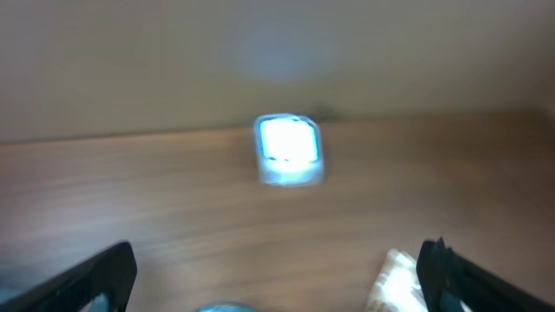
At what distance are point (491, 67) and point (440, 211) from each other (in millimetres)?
341

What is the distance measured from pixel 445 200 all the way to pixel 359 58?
0.36 metres

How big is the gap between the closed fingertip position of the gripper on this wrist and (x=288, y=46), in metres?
0.46

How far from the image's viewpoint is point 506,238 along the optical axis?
1.913ft

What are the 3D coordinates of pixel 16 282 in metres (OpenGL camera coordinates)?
(-0.434, -0.208, -0.462)

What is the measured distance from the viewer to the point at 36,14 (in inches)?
14.98

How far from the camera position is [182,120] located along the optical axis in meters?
0.62

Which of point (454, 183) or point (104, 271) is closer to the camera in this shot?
point (104, 271)

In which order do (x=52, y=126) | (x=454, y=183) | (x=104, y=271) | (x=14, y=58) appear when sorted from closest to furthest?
(x=104, y=271) < (x=14, y=58) < (x=52, y=126) < (x=454, y=183)

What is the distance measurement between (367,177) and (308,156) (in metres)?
0.16

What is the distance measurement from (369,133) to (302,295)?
15.82 inches

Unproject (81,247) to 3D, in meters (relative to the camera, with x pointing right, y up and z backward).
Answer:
(-0.351, -0.162, -0.497)

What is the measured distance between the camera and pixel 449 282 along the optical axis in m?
0.08

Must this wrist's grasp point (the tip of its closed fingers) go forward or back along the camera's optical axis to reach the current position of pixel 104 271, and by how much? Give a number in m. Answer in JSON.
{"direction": "back", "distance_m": 0.017}

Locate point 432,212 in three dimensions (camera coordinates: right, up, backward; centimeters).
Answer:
(32.8, -12.0, -59.6)

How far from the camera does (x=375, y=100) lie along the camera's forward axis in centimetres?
66.3

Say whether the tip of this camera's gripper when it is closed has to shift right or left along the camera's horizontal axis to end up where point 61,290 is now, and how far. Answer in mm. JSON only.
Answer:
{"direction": "left", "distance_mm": 49}

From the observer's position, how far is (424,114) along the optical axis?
734 millimetres

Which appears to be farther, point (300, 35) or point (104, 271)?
point (300, 35)

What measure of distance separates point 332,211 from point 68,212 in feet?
1.67

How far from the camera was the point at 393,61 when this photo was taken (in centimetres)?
56.2

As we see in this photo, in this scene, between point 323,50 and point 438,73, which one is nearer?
point 323,50

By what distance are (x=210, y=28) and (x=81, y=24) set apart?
18.1 cm

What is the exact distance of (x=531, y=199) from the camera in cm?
63.6

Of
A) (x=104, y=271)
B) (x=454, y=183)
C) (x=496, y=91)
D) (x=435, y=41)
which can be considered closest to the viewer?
(x=104, y=271)

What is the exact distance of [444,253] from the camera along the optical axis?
8.1cm

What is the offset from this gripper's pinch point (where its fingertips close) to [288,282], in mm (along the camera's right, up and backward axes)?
(19, -191, -407)
